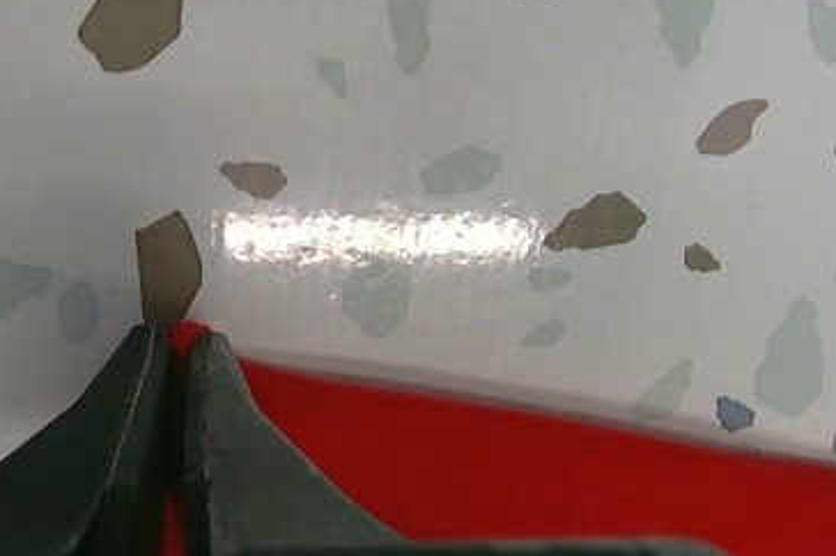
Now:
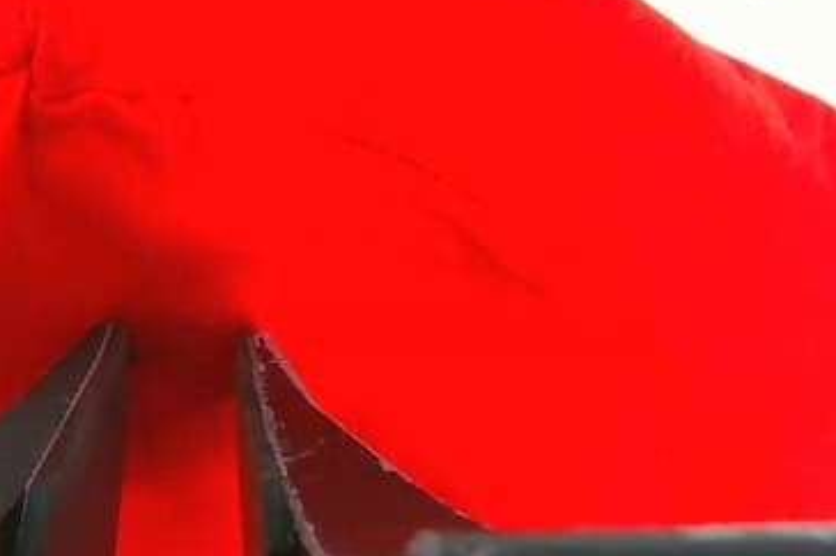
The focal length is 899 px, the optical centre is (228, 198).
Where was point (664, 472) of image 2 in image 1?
out of view
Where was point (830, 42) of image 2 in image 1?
out of view
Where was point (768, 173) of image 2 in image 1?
out of view
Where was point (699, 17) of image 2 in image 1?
out of view
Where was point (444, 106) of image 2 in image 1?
out of view
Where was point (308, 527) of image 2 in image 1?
on the gripper
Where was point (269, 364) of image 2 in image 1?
on the gripper
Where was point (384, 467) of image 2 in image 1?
on the gripper
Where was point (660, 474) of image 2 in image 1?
out of view
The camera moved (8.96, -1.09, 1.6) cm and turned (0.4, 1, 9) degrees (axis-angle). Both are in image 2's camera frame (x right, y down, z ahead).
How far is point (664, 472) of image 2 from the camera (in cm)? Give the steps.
Same point in image 1: out of view, so can't triangulate
Depth ~ 16.8 cm
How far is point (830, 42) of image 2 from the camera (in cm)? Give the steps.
Same point in image 1: out of view, so can't triangulate
Depth ~ 16.8 cm
